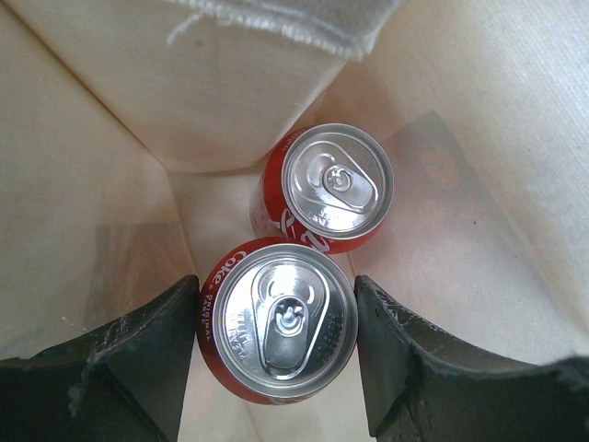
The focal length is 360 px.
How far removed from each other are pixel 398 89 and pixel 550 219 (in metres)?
0.082

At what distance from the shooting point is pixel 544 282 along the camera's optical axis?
0.152 meters

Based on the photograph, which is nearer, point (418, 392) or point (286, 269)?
point (418, 392)

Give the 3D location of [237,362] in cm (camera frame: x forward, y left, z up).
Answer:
(12.2, 2.1, -4.7)

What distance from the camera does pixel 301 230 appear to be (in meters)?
0.167

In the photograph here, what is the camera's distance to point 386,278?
0.255m

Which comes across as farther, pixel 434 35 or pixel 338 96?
pixel 338 96

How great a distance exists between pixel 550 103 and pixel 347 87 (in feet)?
0.367

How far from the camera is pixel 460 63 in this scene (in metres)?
0.123

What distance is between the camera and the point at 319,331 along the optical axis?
0.422 feet

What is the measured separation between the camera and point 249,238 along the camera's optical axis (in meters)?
0.262

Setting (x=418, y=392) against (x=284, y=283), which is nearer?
(x=418, y=392)

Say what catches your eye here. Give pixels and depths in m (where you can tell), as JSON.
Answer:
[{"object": "cream canvas bag", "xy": [93, 184]}, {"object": "red Coke can", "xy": [277, 318], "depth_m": 0.127}]

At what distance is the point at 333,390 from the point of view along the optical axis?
10.48 inches

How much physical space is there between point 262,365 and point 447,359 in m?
0.073

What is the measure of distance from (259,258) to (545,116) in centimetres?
10.4

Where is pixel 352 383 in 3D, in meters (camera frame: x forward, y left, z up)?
(0.269, -0.040, -0.120)

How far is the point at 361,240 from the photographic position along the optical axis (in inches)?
6.83
